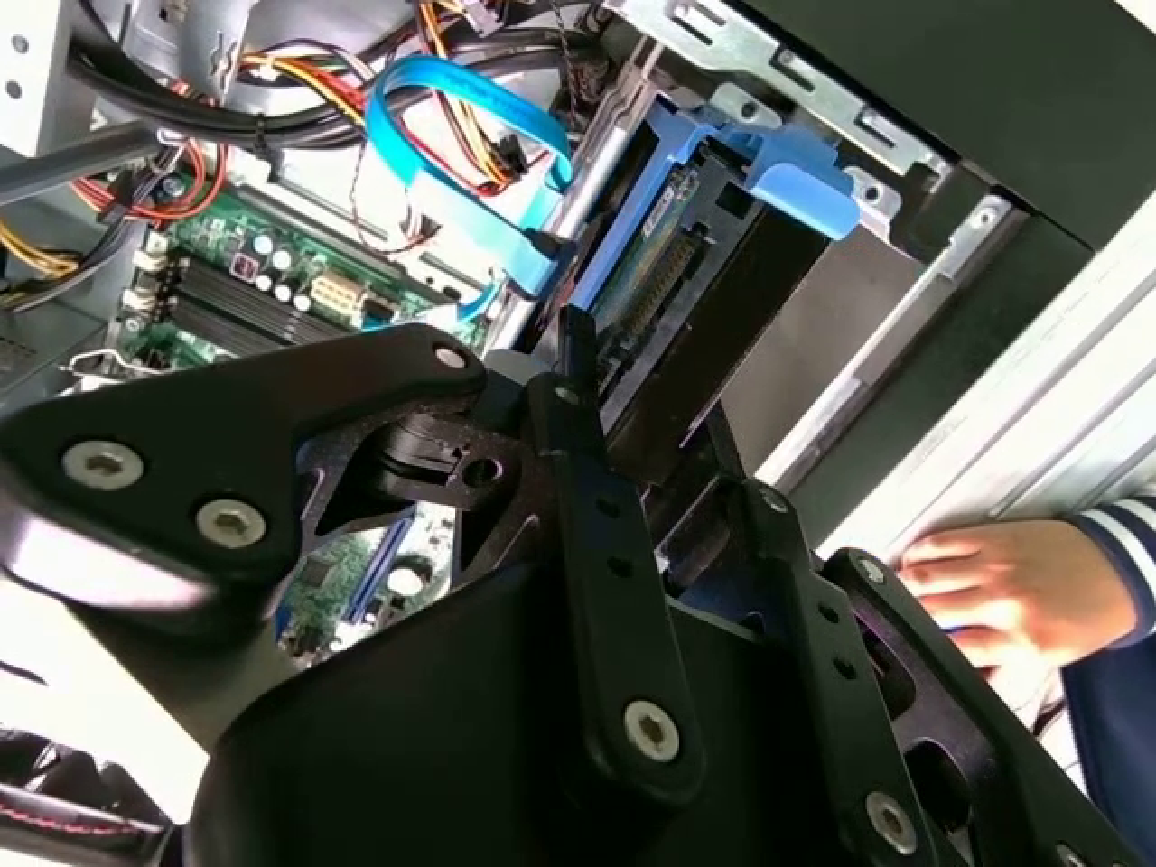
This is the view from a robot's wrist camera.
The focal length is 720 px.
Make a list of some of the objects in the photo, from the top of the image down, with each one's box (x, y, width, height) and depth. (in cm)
1. black cable bundle: [69, 0, 493, 150]; 20.4 cm
2. green motherboard: [125, 190, 363, 178]; 32.0 cm

